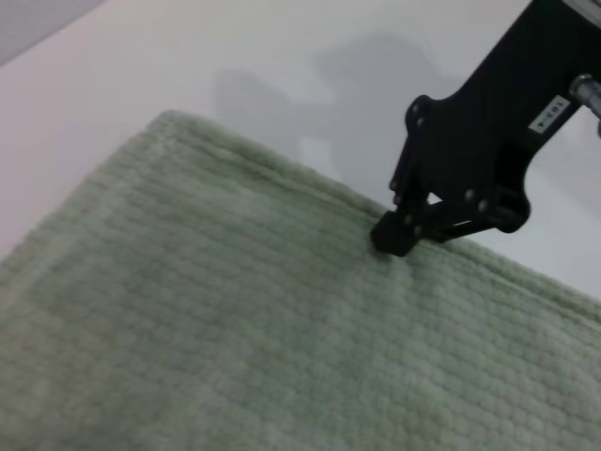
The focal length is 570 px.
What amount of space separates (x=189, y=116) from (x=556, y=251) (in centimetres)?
23.4

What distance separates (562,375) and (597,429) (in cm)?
2.9

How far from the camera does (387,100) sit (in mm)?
406

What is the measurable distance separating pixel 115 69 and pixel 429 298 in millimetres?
242

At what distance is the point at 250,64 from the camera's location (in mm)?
401

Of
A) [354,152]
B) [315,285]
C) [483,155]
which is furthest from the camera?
[354,152]

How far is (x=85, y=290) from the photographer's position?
0.878ft

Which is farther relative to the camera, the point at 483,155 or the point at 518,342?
the point at 518,342

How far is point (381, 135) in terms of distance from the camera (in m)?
0.381

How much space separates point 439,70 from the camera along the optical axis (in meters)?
0.441

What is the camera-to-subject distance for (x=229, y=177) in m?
0.326

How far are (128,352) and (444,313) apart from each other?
0.158m

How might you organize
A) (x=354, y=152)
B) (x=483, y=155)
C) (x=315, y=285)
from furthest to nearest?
(x=354, y=152) > (x=315, y=285) > (x=483, y=155)

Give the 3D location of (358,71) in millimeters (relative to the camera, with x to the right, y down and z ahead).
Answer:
(47, -114, 420)

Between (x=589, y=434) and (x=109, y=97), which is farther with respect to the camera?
(x=109, y=97)

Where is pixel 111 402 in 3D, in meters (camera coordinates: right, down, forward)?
(-0.076, 0.073, 0.239)

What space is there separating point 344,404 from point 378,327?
0.045 metres

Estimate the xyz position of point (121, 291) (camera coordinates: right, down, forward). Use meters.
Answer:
(-0.081, 0.030, 0.271)

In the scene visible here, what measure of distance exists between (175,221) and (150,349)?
2.87 inches

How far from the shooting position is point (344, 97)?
399mm

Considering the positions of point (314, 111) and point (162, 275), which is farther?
point (314, 111)

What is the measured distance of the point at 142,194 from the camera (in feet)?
1.005

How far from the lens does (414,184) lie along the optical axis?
0.274 metres
